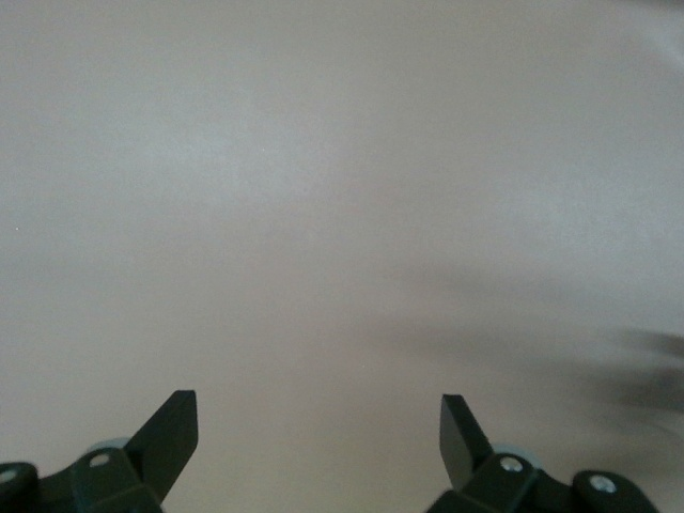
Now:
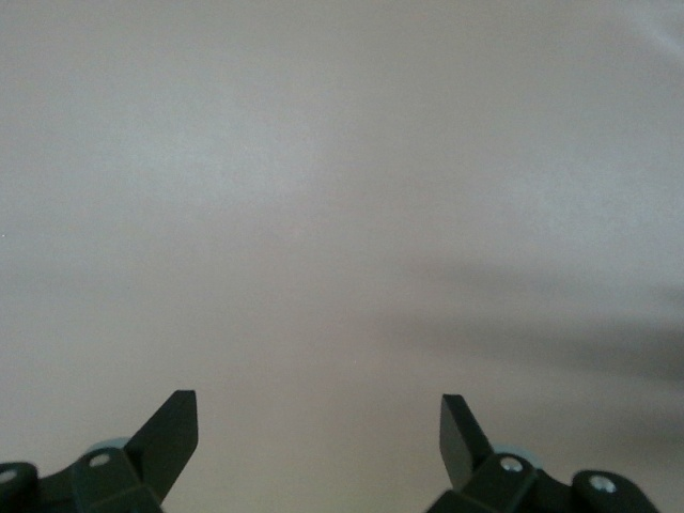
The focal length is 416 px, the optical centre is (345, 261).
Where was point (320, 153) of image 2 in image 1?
[336, 157]
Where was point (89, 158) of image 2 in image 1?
[105, 154]
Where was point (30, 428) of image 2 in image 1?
[37, 420]
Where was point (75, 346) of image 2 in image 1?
[85, 341]
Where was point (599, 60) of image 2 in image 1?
[616, 75]
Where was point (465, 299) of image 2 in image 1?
[475, 307]
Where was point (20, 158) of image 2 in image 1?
[37, 152]
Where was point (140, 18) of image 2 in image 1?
[162, 16]
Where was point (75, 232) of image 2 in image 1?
[89, 227]
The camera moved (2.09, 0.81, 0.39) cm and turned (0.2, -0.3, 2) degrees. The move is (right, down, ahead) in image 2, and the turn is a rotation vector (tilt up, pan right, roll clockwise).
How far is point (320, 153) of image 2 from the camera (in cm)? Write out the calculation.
Same point in image 1: (336, 157)
Lens distortion: small
Without the rotation = (336, 157) rotated by (-0.2, 0.3, -2) degrees = (335, 159)
Shift in x = 335 - 320 = 15 px
Pixels from centre = 335 - 345 = -10 px
Depth = (focal length · move right - pixels from centre · move ahead) / shift = (416 · 2.09 - (-10) · 0.39) / 15 = (869.44 - (-3.9)) / 15 = 873.34 / 15 = 58.2 cm
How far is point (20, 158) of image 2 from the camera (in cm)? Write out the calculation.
Same point in image 1: (37, 152)
Lens distortion: small
Without the rotation = (37, 152) rotated by (-0.2, 0.3, -2) degrees = (37, 165)
Shift in x = 37 - 20 = 17 px
Pixels from centre = 37 - 345 = -308 px
Depth = (focal length · move right - pixels from centre · move ahead) / shift = (416 · 2.09 - (-308) · 0.39) / 17 = (869.44 - (-120.12)) / 17 = 989.56 / 17 = 58.2 cm
